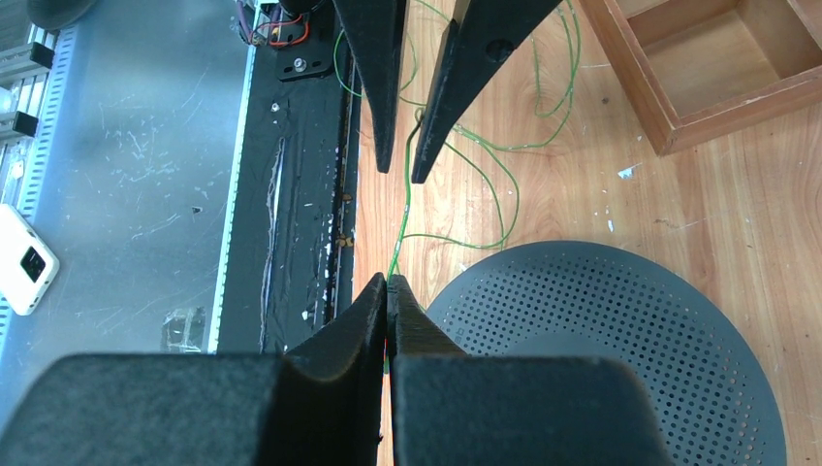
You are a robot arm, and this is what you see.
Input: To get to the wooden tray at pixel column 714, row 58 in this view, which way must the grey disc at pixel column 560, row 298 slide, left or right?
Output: right
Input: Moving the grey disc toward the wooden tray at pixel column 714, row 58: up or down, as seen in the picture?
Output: up
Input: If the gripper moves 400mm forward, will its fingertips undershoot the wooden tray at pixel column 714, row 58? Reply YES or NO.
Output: NO
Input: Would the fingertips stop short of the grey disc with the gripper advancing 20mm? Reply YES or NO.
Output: YES
